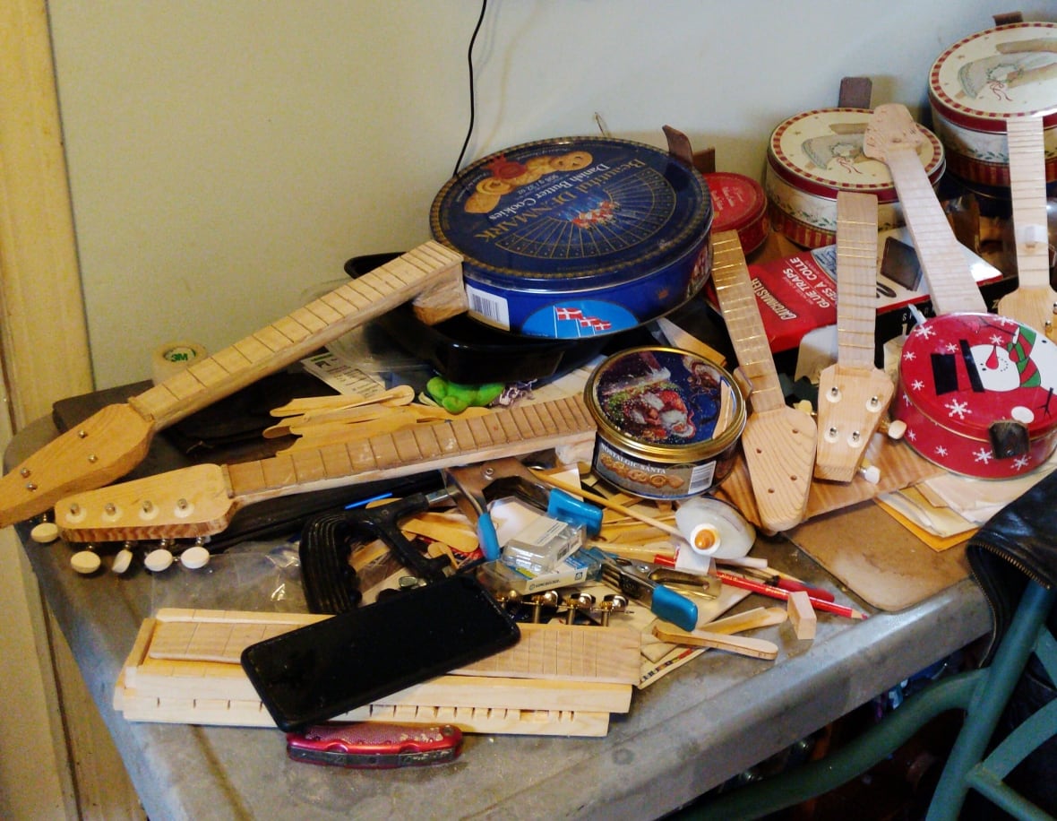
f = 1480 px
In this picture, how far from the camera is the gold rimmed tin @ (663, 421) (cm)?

approx. 111.4 cm

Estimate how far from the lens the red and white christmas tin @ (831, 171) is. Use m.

approx. 1.360 m

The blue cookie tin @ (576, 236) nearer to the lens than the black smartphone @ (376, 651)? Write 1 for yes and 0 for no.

0

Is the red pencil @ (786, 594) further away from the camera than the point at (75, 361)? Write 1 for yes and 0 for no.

0

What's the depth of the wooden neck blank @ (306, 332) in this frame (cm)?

approx. 111.2 cm

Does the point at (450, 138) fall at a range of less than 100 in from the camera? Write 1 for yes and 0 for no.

1

